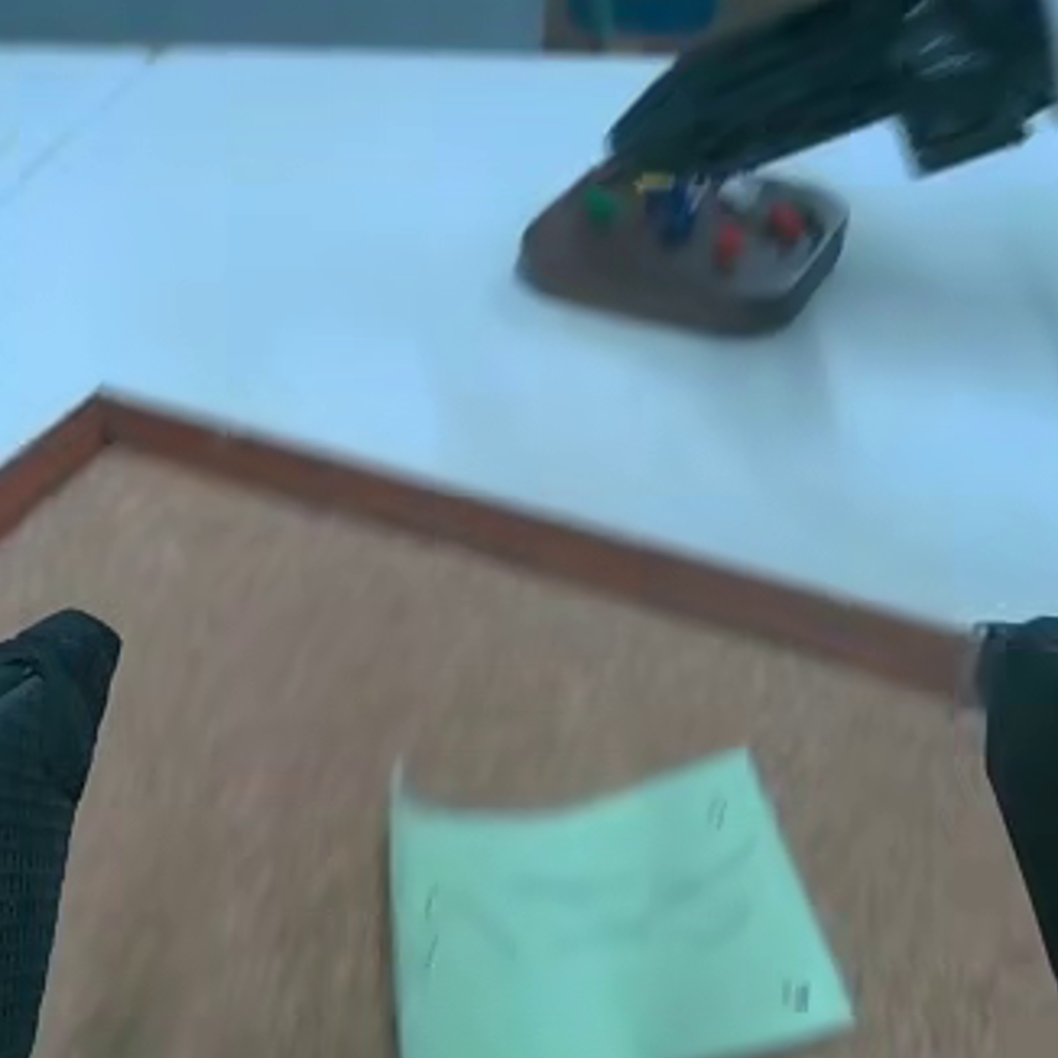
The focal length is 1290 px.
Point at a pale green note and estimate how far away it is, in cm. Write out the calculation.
Location: (624, 939)
Opposite edges: (396, 950), (809, 906)
Apparent size = sqrt((809 - 396)^2 + (950 - 906)^2) = 415 px
Actual size ≈ 6.6 cm
Depth = focal length * actual size / apparent size = 1290 * 6.6 / 415 = 20.5 cm
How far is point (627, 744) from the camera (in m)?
0.23
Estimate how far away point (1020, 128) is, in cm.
29.6
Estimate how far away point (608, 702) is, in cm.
24.0
